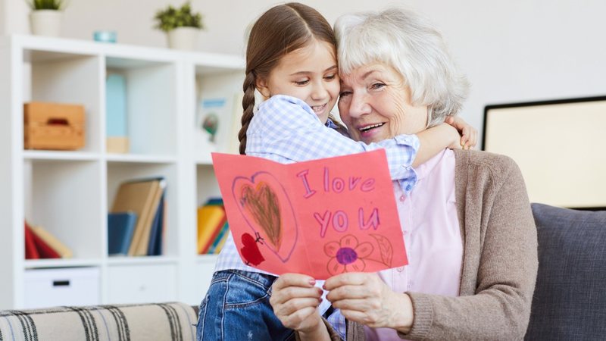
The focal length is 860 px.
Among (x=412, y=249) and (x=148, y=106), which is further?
(x=148, y=106)

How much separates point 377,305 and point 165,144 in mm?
2763

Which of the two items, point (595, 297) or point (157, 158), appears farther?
point (157, 158)

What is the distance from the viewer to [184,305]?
1.98 m

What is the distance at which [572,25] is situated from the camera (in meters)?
3.08

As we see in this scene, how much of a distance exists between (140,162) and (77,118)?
0.44 m

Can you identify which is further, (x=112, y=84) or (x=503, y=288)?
(x=112, y=84)

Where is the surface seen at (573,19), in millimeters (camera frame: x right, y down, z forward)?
(967, -540, 3074)

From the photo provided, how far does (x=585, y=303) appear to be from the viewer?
5.42 feet

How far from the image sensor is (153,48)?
381 centimetres

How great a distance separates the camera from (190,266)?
3848 millimetres

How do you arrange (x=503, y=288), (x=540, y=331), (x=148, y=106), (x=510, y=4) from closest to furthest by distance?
(x=503, y=288) → (x=540, y=331) → (x=510, y=4) → (x=148, y=106)

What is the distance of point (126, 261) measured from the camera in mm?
3676

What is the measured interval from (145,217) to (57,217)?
0.39m

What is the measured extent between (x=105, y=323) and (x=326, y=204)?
0.74m

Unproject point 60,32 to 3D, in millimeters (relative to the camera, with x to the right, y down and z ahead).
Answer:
(-1301, -737, 4613)

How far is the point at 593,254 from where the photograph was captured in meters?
1.68

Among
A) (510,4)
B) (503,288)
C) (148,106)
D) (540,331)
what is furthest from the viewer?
(148,106)

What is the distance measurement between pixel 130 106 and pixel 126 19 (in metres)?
0.73

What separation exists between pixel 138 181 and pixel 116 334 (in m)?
2.21

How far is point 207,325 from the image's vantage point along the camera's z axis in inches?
59.7

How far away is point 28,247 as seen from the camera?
348cm

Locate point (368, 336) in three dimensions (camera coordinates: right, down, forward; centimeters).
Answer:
(12, 30, 156)
